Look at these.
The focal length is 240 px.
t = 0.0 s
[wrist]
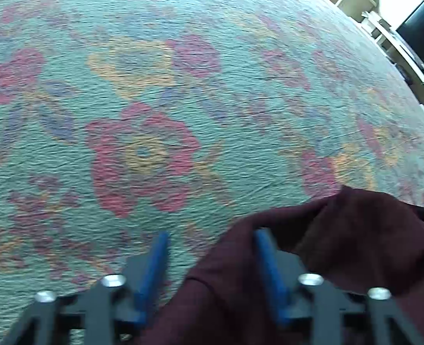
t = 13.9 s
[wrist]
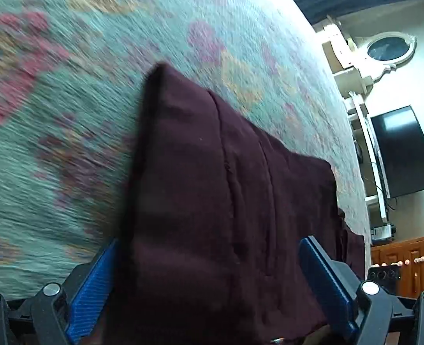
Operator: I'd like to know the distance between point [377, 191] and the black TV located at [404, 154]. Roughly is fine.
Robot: 408 mm
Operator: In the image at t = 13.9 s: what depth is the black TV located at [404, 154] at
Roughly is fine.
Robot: 1400 mm
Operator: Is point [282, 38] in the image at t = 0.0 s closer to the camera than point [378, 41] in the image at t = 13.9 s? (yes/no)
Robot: Yes
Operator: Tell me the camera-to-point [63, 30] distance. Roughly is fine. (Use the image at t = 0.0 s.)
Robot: 121 mm
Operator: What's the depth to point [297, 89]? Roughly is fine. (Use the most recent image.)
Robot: 327 mm
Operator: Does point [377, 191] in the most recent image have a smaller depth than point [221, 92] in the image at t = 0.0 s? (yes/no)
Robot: No
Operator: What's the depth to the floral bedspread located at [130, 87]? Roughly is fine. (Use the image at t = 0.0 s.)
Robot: 116 mm
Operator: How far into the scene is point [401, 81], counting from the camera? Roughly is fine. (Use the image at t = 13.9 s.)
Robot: 1683 mm
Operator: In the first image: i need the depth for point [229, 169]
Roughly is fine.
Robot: 114 mm
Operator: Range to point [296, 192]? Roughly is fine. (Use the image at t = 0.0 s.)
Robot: 122 mm
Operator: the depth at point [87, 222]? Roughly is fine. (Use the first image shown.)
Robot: 78 mm
